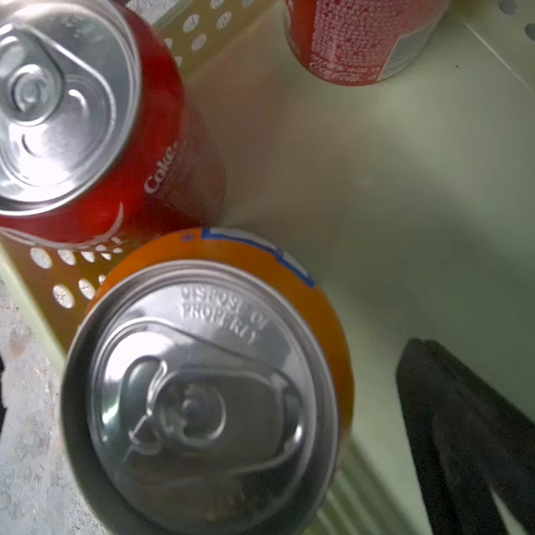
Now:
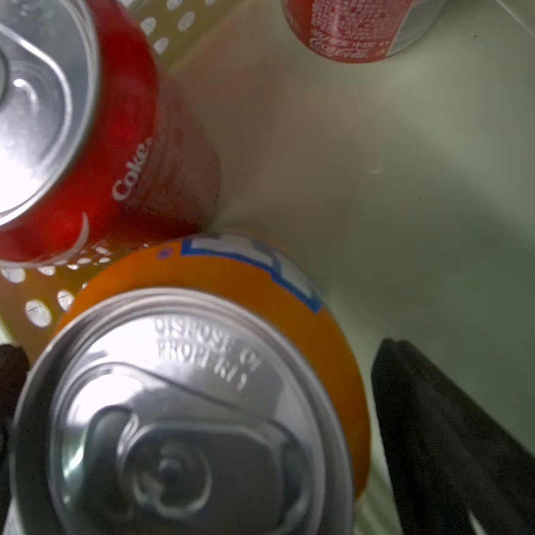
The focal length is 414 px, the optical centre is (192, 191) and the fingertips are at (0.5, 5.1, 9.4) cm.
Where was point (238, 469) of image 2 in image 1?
[247, 406]
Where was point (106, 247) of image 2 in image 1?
[122, 238]
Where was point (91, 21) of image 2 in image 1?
[135, 46]
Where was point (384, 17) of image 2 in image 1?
[375, 47]
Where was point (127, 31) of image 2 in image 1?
[162, 55]
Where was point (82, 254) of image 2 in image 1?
[112, 243]
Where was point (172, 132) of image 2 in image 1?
[192, 139]
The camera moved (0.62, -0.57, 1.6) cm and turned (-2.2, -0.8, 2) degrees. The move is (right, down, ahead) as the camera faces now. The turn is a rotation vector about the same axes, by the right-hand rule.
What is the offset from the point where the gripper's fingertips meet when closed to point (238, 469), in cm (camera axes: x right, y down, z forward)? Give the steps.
Same point in image 1: (247, 406)
Lens distortion: small
Corrected for the turn = (247, 406) rotated by (2.2, 0.8, -2) degrees = (259, 385)
Parallax in y = 385 - 469 = -84 px
Pixels from centre = 385 - 191 = 194 px
Depth = (focal length * move down - pixels from centre * move ahead) / parallax = (414 * (-0.57) - 194 * 1.6) / (-84) = (-235.98 - 310.4) / (-84) = -546.38 / (-84) = 6.5 cm
Right of the camera ~ 0.7 cm
Down from the camera ~ 4.1 cm
Offset = (right, down, depth) - fingertips = (0.7, 4.1, 6.5) - (0.5, 5.1, 9.4) = (0.2, -1.0, -2.9) cm
Is that point where the fingertips would close? no
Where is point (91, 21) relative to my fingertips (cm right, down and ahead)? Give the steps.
Same point in image 1: (135, 46)
Lens distortion: small
Corrected for the turn = (135, 46) rotated by (2.2, 0.8, -2) degrees = (135, 30)
Parallax in x = 135 - 91 = 44 px
Pixels from centre = 135 - 192 = -57 px
Depth = (focal length * move right - pixels from centre * move ahead) / parallax = (414 * 0.62 - (-57) * 1.6) / 44 = (256.68 - (-91.2)) / 44 = 347.88 / 44 = 7.9 cm
Right of the camera ~ -1.9 cm
Down from the camera ~ -3.0 cm
Offset = (right, down, depth) - fingertips = (-1.9, -3.0, 7.9) - (0.5, 5.1, 9.4) = (-2.4, -8.1, -1.5) cm
Is that point where the fingertips would close? no
